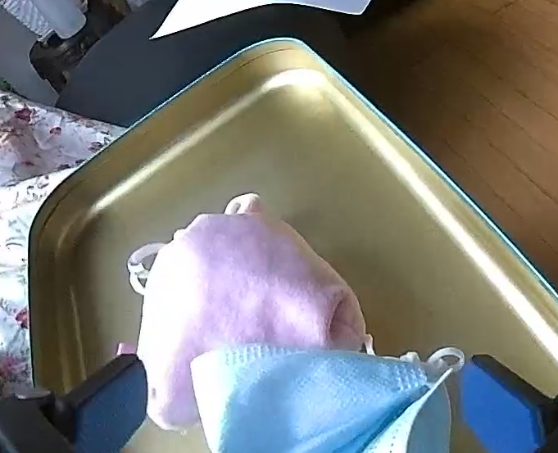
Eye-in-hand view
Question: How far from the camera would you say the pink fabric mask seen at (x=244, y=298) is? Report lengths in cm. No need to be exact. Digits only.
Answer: 21

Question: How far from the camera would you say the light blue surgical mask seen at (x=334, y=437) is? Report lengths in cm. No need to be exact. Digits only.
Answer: 17

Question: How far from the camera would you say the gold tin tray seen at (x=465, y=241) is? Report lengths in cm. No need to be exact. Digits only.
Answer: 23

